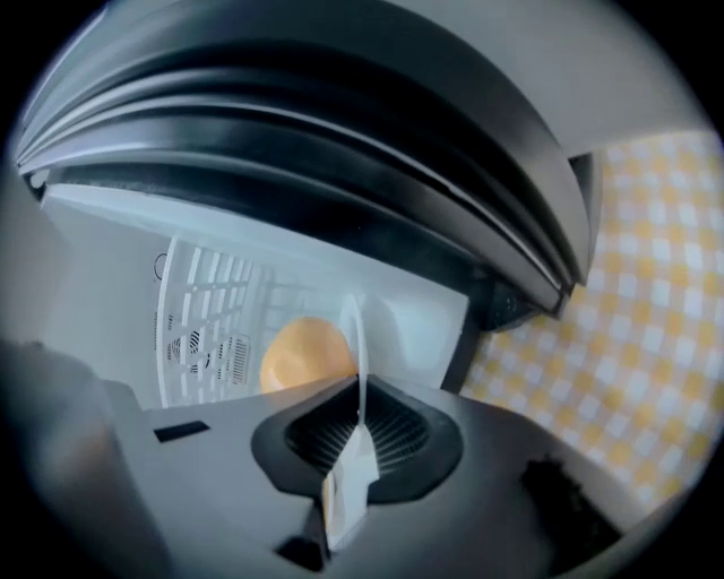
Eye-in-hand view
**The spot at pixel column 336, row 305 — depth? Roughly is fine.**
It's about 27 cm away.

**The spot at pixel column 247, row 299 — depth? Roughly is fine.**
It's about 23 cm away.

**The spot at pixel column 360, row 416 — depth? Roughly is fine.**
It's about 10 cm away.

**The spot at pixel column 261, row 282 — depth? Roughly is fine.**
It's about 24 cm away.

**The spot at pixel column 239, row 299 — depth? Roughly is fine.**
It's about 20 cm away.

